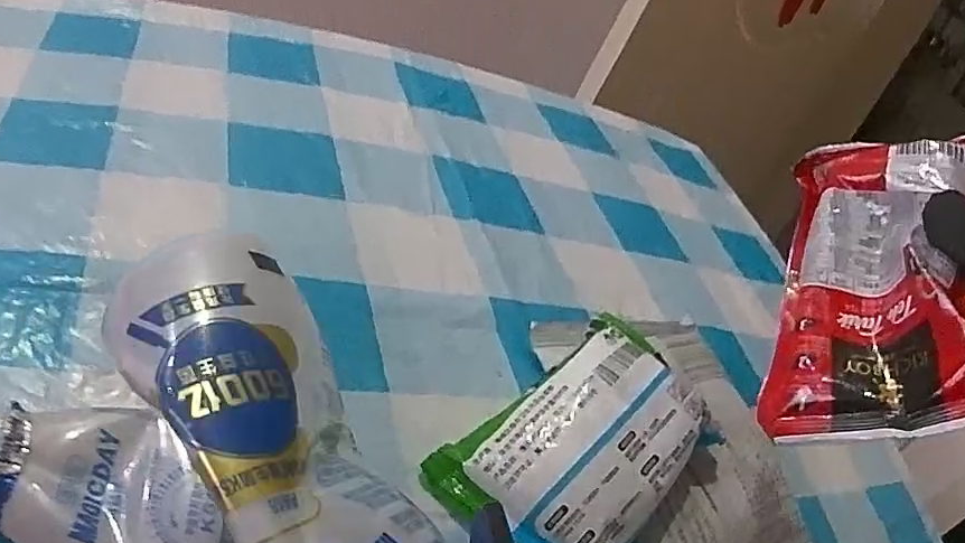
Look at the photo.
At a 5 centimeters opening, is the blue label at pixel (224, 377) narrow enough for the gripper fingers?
Yes.
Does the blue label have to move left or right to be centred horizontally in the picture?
Right.
